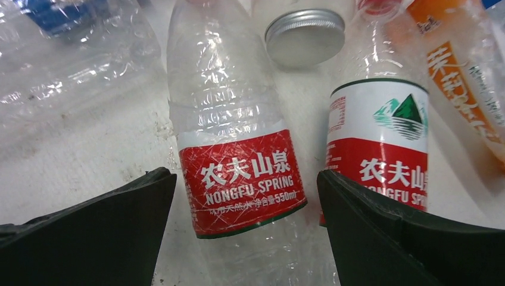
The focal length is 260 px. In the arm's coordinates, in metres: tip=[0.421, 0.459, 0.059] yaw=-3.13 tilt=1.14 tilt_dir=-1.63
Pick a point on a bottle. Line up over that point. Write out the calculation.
Bottle: pixel (244, 187)
Going straight down, the gripper lands at: (245, 174)
Error right in the image ≈ -0.002 m
Error up in the image ≈ -0.009 m
Image right, in the arm's axes = (cos(yaw), sin(yaw)) = (cos(-3.13), sin(-3.13)) = (-1.000, -0.012)
Image up, in the arm's axes = (-sin(yaw), cos(yaw)) = (0.012, -1.000)
Move = error right * image right + error up * image up = -0.002 * (-1.000, -0.012) + (-0.009) * (0.012, -1.000) = (0.002, 0.009) m
Goal = tip + move = (0.421, 0.459) + (0.002, 0.009) = (0.423, 0.468) m
Distance to move = sqrt(0.002^2 + 0.009^2) = 0.009 m
Lined up already (within 0.02 m)? 0.009 < 0.02, so yes
